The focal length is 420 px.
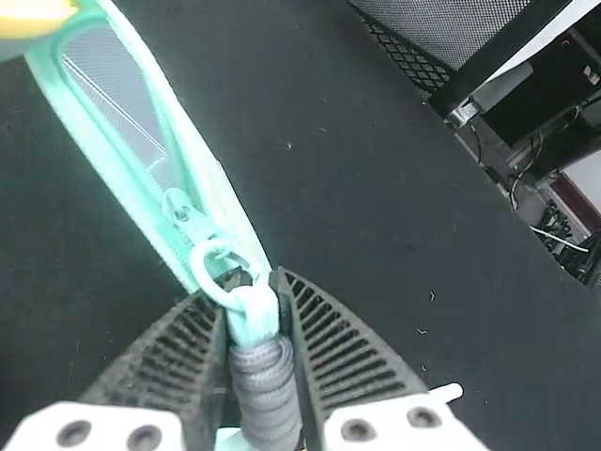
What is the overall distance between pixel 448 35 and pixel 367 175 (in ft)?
0.746

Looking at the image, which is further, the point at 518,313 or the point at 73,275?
the point at 518,313

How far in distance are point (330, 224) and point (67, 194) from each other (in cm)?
20.0

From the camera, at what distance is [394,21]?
50.2 centimetres

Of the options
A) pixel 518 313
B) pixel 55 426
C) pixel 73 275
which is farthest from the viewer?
pixel 518 313

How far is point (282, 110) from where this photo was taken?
389 mm

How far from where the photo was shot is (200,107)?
36.0 cm

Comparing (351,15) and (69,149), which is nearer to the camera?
(69,149)

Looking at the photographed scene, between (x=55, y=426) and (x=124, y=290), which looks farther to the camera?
(x=124, y=290)

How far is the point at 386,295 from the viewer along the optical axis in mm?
353

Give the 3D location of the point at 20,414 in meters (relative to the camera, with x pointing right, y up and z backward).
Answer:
(-0.168, -0.111, -0.247)

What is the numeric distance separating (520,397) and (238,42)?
0.403 meters

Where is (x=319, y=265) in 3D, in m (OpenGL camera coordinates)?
(0.011, -0.032, -0.343)

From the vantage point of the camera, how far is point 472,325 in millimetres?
370

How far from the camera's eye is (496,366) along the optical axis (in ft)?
1.187

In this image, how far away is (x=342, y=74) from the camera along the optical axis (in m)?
0.431

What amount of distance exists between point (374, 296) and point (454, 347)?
0.266 feet

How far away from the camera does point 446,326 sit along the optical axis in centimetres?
36.1

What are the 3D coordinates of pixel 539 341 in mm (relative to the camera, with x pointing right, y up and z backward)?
(213, -106, -388)

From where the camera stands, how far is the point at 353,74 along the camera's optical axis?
0.436 metres

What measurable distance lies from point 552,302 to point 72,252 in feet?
1.378

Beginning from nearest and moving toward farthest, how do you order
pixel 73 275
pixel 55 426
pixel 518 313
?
pixel 55 426 < pixel 73 275 < pixel 518 313

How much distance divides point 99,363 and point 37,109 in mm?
194
